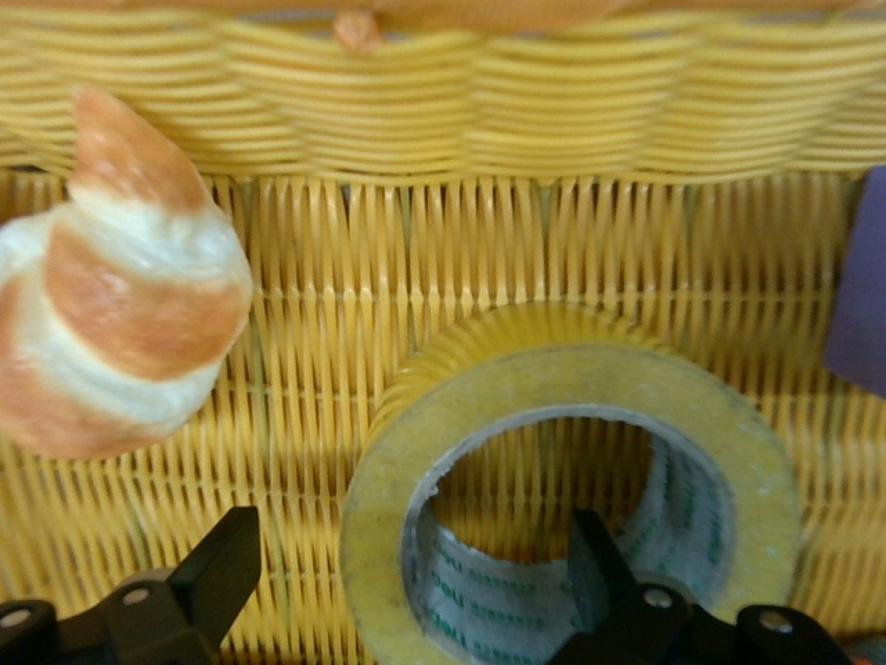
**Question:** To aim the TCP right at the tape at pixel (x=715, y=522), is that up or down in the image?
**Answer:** up

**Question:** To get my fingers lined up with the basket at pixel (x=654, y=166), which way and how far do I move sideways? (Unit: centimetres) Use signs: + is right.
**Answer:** 6.7

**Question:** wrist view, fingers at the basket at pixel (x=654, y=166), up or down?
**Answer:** up

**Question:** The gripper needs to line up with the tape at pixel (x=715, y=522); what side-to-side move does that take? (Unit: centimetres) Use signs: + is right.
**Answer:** 7.9

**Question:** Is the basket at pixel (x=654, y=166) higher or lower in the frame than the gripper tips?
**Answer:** higher

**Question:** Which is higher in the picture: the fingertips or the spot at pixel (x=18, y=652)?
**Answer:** the fingertips

